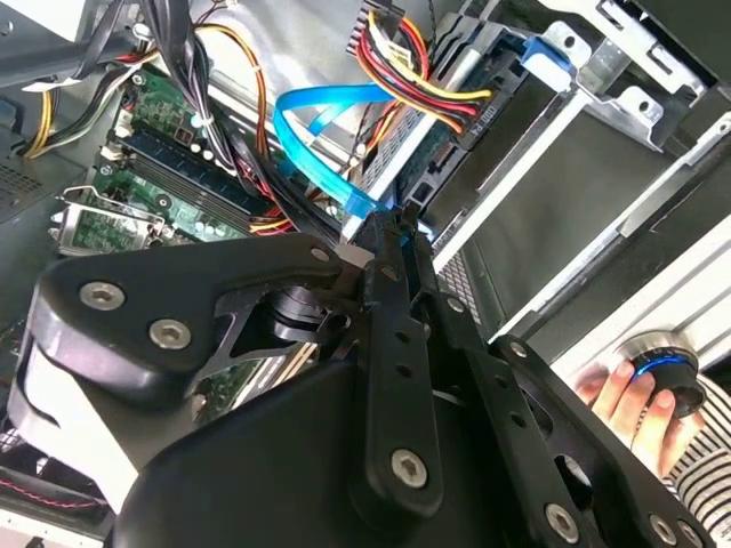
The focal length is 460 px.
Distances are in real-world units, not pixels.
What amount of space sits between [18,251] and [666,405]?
49.1 cm

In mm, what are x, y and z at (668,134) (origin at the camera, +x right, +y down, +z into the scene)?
(104, -47, 153)

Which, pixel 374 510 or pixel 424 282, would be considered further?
pixel 424 282

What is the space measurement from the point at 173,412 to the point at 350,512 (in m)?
0.030

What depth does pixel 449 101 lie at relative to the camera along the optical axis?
0.519 feet

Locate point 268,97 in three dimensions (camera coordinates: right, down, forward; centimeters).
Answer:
(-6.4, -11.8, 30.6)

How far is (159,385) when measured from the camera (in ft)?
0.211

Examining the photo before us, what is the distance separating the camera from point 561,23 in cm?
14.1

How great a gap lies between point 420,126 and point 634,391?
0.335 metres

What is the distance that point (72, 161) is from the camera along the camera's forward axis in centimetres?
32.6

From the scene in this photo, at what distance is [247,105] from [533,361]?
26.3 cm

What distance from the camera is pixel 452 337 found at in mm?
109

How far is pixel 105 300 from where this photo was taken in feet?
0.225

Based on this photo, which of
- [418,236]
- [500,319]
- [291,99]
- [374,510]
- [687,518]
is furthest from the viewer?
[500,319]

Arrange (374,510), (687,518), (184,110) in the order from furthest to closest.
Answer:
(184,110) → (687,518) → (374,510)

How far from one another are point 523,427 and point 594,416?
0.032 metres

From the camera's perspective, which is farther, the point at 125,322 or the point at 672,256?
the point at 672,256

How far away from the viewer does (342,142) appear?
0.318 m

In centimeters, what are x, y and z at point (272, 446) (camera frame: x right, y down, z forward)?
(-1.3, 2.5, 6.4)

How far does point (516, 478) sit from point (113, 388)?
6.2cm

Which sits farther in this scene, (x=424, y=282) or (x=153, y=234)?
(x=153, y=234)

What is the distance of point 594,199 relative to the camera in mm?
217

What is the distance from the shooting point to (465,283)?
0.272 metres
